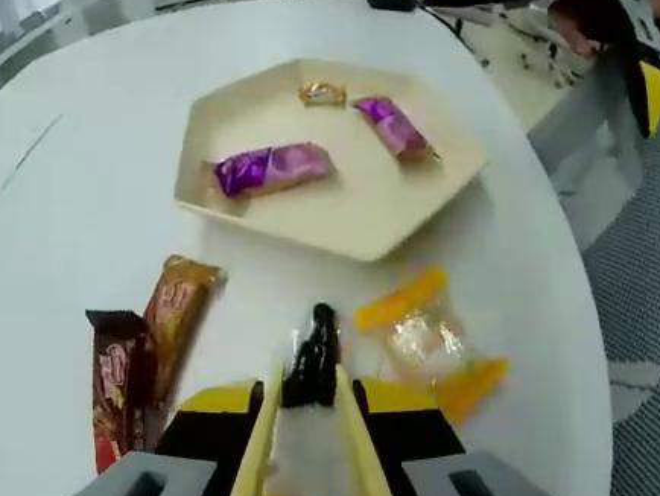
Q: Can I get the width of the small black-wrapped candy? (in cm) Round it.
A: 2 centimeters
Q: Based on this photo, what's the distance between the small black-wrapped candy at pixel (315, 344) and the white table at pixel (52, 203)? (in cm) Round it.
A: 26 centimeters
